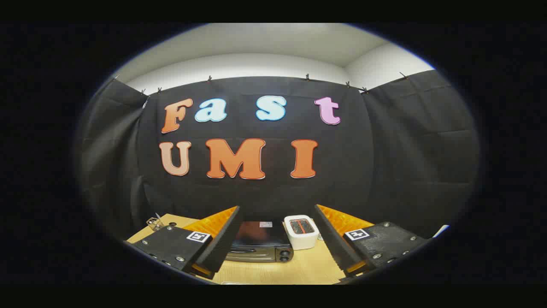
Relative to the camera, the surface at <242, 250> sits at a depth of 415 mm.
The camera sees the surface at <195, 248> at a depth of 55 mm.
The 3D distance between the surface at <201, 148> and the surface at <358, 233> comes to 996 mm.
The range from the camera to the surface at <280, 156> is 905 mm.
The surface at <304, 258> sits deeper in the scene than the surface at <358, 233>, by 392 mm.
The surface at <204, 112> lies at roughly 870 mm from the camera.
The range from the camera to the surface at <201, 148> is 868 mm.
